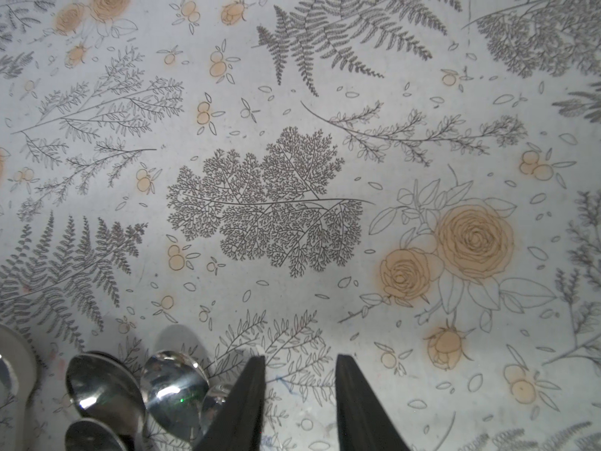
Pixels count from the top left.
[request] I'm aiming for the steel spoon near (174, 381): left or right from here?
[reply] left
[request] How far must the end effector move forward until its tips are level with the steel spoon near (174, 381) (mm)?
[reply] 24 mm
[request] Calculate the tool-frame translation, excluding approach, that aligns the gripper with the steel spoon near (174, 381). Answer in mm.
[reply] left by 69 mm; down by 44 mm
